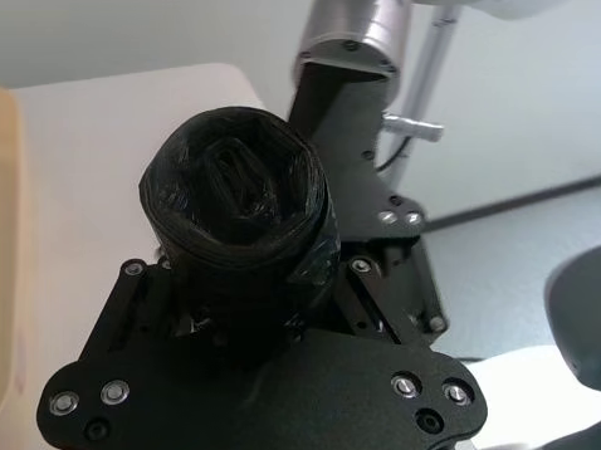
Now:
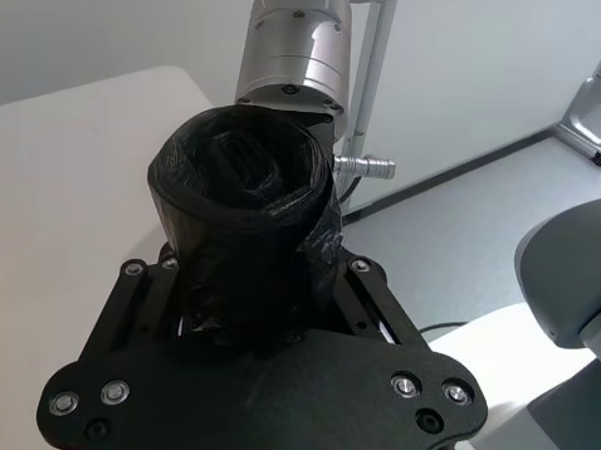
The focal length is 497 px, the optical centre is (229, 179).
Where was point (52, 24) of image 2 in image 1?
[121, 13]
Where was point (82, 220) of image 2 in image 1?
[129, 195]
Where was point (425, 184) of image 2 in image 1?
[465, 215]
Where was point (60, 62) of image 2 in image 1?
[124, 49]
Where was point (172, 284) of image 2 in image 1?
on the gripper
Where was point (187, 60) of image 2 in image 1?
[243, 62]
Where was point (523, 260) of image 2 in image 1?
[552, 292]
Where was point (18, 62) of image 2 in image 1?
[85, 45]
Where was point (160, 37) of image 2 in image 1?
[220, 36]
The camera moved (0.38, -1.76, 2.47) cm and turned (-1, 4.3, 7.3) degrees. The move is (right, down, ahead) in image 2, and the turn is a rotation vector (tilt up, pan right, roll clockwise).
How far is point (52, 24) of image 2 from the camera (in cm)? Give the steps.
Same point in image 1: (121, 13)
Lens distortion: small
Corrected for the turn = (121, 13) rotated by (1, -4.3, -7.3) degrees = (59, 18)
Parallax in x = 59 - 52 = 7 px, too small to triangulate
Depth by eye ≈ 75.2 cm
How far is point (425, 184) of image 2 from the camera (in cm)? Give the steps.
Same point in image 1: (465, 215)
Lens distortion: small
Corrected for the turn = (465, 215) rotated by (1, -4.3, -7.3) degrees = (423, 178)
Parallax in y = 178 - 184 = -6 px, too small to triangulate
Depth by eye ≈ 182.0 cm
